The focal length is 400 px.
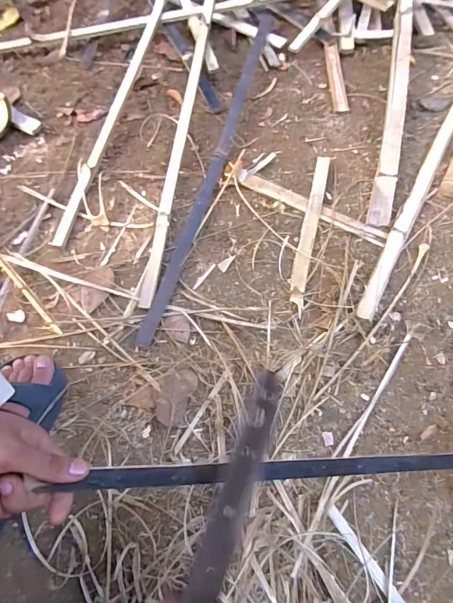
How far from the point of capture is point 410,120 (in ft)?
2.909

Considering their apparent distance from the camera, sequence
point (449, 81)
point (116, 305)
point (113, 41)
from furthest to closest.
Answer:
point (113, 41)
point (449, 81)
point (116, 305)

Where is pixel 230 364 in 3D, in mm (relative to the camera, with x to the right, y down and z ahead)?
(8, 103, 639)

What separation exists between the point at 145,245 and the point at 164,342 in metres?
0.196

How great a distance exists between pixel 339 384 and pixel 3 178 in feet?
2.485

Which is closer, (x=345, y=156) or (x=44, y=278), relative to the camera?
(x=44, y=278)

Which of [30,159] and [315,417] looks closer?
[315,417]

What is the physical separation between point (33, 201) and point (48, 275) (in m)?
0.190

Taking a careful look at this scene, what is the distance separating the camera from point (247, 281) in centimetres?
71.4

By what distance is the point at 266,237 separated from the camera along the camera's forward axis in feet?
2.472

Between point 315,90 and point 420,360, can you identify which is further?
point 315,90

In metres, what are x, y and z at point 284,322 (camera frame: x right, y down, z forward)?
(0.097, 0.037, 0.658)

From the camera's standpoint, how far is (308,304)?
26.62 inches

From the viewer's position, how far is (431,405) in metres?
0.587

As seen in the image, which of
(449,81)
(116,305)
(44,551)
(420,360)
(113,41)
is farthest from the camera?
(113,41)

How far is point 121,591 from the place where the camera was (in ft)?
1.596

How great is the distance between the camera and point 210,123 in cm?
92.4

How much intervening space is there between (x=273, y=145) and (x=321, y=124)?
0.400ft

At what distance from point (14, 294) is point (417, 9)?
1.116 meters

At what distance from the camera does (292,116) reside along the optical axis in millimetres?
916

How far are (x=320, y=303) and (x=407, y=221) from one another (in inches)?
9.36

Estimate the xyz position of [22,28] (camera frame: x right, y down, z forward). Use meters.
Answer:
(-0.478, -0.641, 1.047)

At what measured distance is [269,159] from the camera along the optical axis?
2.801 feet
